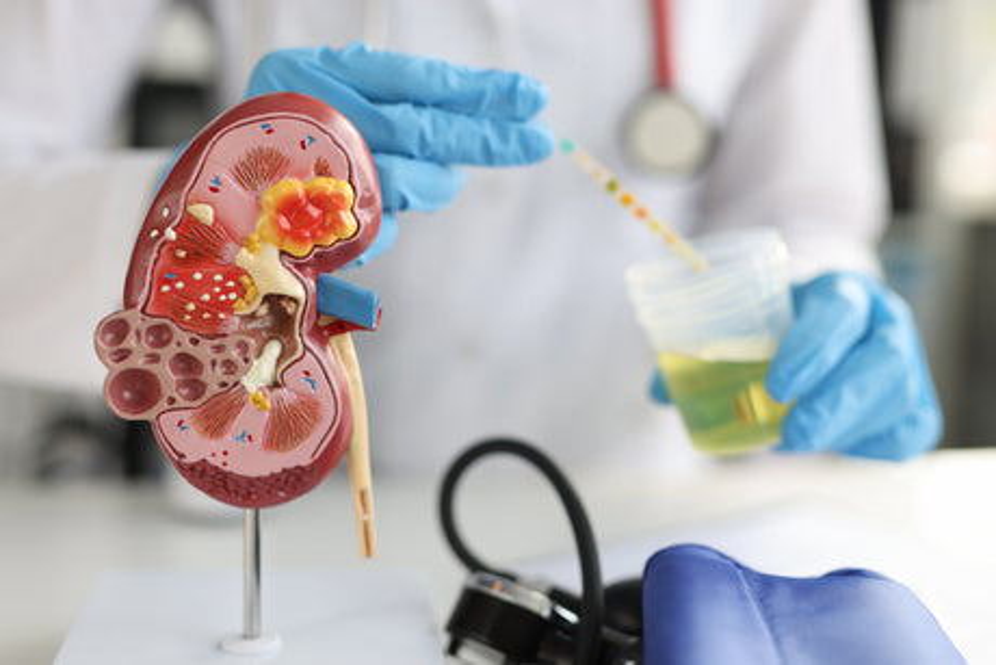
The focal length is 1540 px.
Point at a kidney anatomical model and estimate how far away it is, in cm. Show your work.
Position in the image: (247, 302)
Opposite edges: (217, 497), (282, 94)
Span in pixels = sqrt((282 - 217)^2 + (497 - 94)^2) = 408 px
Physical span: about 13.8 cm
Depth = focal length * physical span / span in pixels = 1540 * 13.8 / 408 = 52.1 cm
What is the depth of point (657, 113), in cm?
86.2
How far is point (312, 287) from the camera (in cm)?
52.4
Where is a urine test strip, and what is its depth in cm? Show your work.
Position in the image: (633, 204)
Opposite edges: (561, 141), (704, 269)
Span in pixels = sqrt((704 - 561)^2 + (269 - 141)^2) = 192 px
Physical span: about 8.1 cm
Depth = focal length * physical span / span in pixels = 1540 * 8.1 / 192 = 65.0 cm
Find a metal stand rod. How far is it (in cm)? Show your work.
Position in the image: (252, 575)
Opposite edges: (252, 510), (252, 637)
Span in pixels = 637 - 510 = 127 px
Physical span: about 4.5 cm
Depth = focal length * physical span / span in pixels = 1540 * 4.5 / 127 = 54.6 cm
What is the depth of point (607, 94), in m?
0.875
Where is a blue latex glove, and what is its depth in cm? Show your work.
Position in the image: (416, 118)
Opposite edges: (254, 72), (548, 154)
Span in pixels = sqrt((548 - 254)^2 + (154 - 72)^2) = 305 px
Physical span: about 12.0 cm
Depth = focal length * physical span / span in pixels = 1540 * 12.0 / 305 = 60.6 cm
